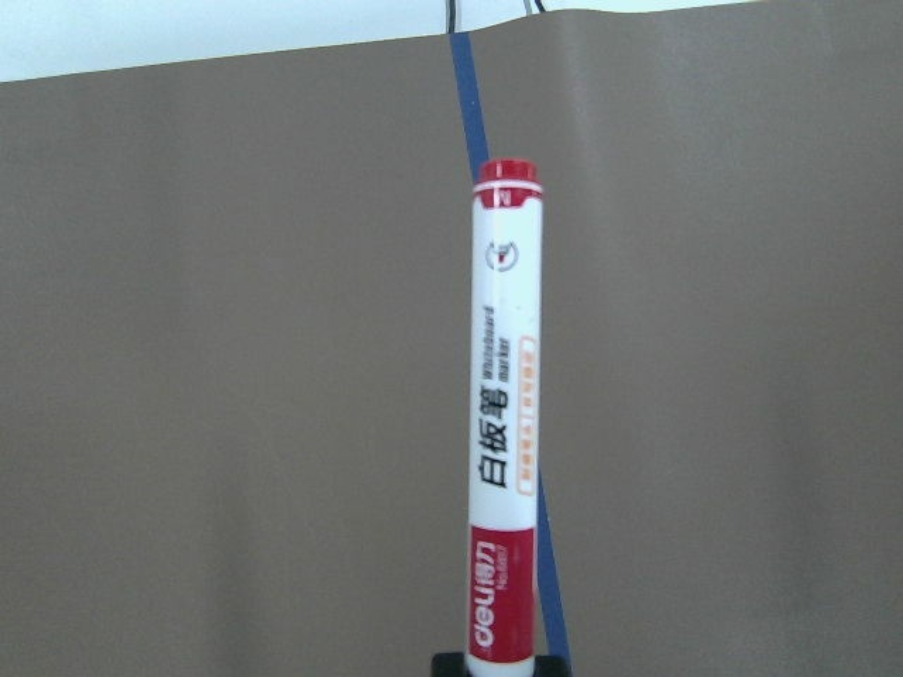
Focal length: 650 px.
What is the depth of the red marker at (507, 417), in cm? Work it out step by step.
True size ≈ 1.2 cm
Endpoints: (469, 417), (537, 418)
Size in pixels = √((537 − 469)² + (418 − 417)²) = 68 px
Distance = focal length × true size / size in pixels = 650 × 1.2 / 68 = 11.5 cm
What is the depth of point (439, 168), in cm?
32.4
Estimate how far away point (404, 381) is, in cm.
31.7
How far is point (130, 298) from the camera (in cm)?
31.2
